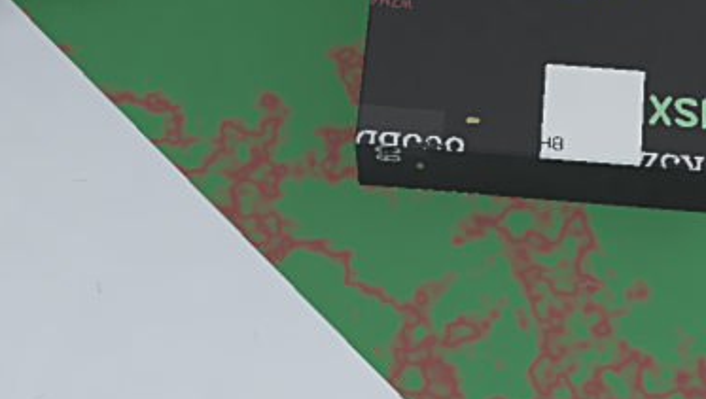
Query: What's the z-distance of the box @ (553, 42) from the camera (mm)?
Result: 427 millimetres
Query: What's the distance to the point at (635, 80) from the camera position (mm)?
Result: 423 millimetres
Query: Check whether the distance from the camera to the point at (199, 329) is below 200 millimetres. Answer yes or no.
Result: no
